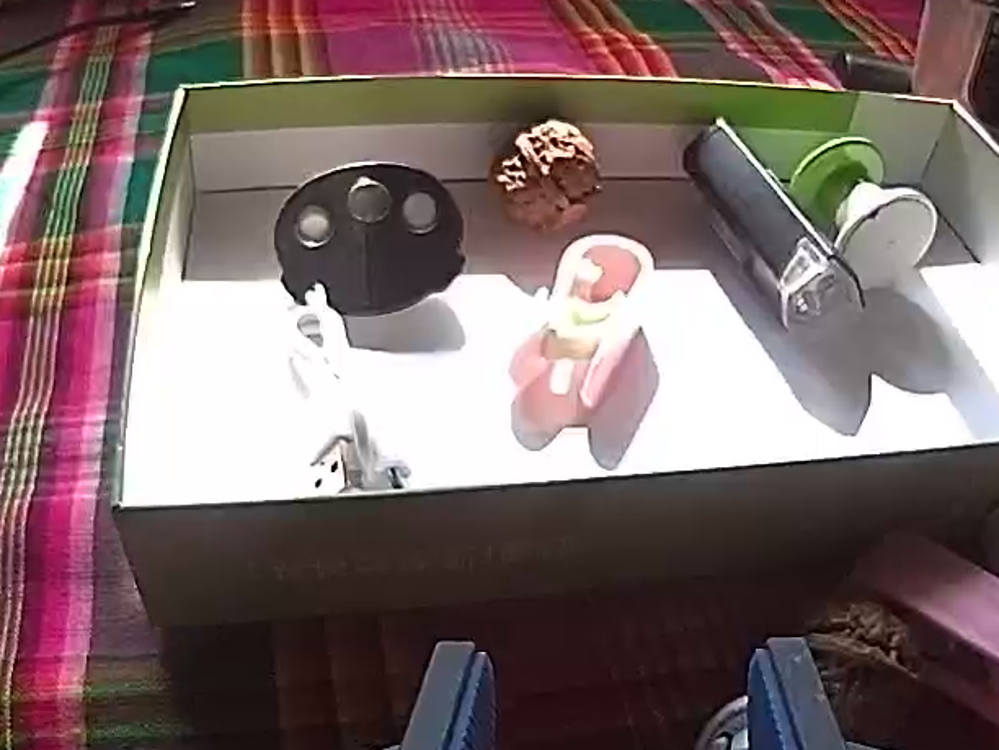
If the walnut and the green-and-white spool were swept rightward together in the camera's view, which of the green-and-white spool or the walnut would be at the back, liable to be bumped from behind?
Answer: the walnut
Once the photo is flipped left to right, which side of the frame holds the dark cylinder seen at column 768, row 245, left or right?
Answer: left
Which direction, right or left, must x grow across the image so that the walnut gets a larger x than the dark cylinder seen at column 768, row 245?
Answer: left
